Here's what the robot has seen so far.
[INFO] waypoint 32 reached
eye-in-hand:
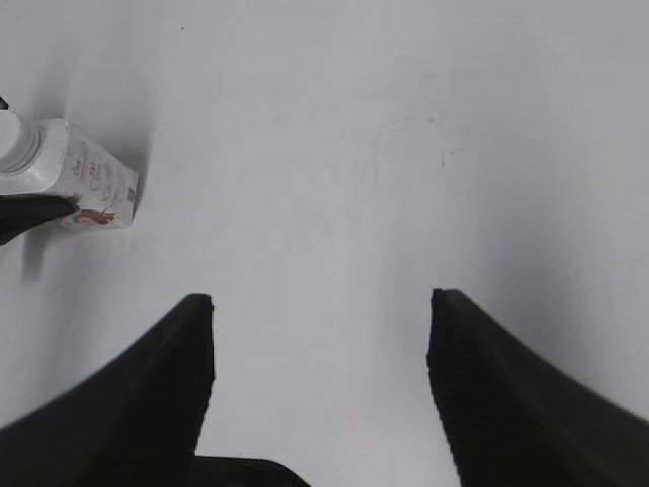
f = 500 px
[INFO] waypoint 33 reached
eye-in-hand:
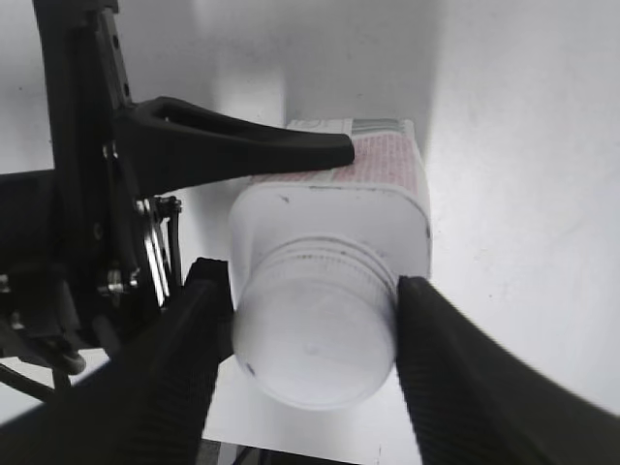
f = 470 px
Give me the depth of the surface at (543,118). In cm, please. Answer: approx. 20.1 centimeters
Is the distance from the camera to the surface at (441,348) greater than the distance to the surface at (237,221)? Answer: no
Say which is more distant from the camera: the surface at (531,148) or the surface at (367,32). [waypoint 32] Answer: the surface at (367,32)
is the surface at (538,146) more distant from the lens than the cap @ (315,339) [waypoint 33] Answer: yes
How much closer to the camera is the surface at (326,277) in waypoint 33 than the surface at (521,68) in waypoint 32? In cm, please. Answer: 28.3 centimeters
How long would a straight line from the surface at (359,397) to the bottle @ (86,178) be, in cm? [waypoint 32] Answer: approx. 24.6 centimeters
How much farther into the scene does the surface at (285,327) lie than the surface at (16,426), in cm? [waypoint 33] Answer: approx. 3.1 centimeters
